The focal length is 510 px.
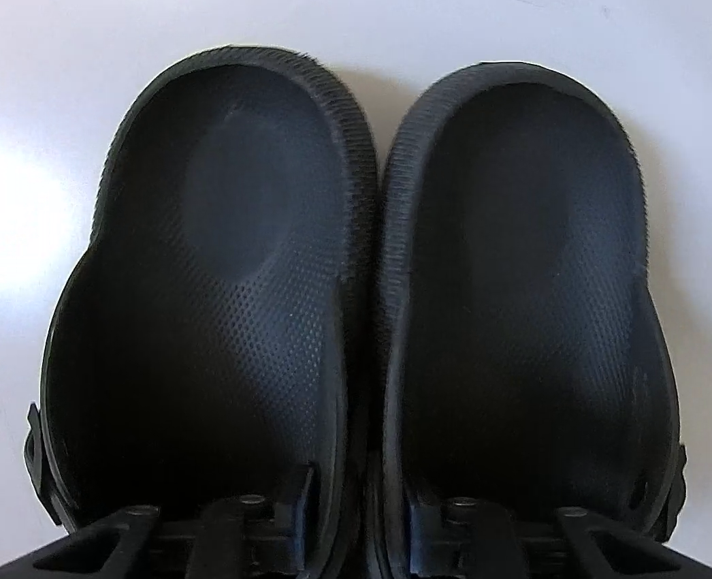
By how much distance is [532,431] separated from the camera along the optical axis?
0.142 metres

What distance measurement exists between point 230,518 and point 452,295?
88 mm

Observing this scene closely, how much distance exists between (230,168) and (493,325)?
0.299ft

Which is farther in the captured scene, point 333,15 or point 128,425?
point 333,15

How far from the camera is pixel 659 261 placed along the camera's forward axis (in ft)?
0.652

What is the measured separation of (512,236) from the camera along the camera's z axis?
14.2 cm

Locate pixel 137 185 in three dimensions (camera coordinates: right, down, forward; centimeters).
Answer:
(-6.6, -3.3, 14.3)

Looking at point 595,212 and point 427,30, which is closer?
point 595,212

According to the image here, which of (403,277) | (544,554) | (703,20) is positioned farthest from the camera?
(703,20)

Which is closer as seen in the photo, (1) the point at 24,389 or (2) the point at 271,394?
(2) the point at 271,394

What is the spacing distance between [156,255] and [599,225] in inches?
5.26

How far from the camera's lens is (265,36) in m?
0.191

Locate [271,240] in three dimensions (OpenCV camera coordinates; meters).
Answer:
(-0.024, -0.015, 0.146)

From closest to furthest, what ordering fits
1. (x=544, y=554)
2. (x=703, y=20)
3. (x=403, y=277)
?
1. (x=544, y=554)
2. (x=403, y=277)
3. (x=703, y=20)

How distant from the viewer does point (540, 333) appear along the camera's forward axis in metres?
0.142

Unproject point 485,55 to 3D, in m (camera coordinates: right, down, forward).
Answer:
(0.053, -0.099, 0.190)

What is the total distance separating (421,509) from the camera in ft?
0.298

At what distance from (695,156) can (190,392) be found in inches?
9.21

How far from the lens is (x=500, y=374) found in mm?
144

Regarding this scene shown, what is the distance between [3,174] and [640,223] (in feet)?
0.882

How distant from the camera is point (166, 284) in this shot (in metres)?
0.148

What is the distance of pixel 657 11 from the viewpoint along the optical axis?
0.598ft

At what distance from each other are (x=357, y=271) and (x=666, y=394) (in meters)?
0.092
